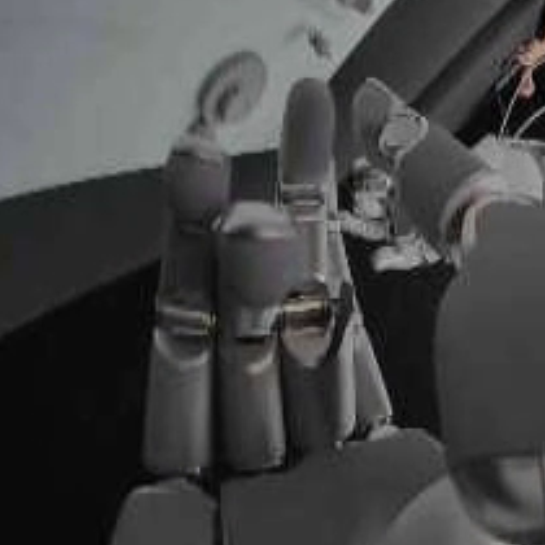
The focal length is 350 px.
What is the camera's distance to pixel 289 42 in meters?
0.278

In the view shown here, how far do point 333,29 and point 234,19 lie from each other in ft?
0.406

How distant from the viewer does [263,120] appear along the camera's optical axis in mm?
361

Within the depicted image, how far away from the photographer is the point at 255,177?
483 mm

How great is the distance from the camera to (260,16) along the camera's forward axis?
0.232 meters

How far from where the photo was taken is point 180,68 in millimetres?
227

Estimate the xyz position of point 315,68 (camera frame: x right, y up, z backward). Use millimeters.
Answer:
(37, 170, -339)

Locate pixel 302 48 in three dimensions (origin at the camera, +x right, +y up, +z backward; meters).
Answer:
(0.019, 0.164, -0.296)

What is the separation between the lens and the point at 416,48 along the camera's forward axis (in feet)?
1.538

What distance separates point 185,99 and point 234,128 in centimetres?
8.8

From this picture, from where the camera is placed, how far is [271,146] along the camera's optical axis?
425mm

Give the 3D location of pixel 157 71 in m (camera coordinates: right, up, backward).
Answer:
(-0.081, 0.100, -0.215)

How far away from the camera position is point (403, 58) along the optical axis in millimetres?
468

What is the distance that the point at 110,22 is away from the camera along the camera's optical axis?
16.2cm
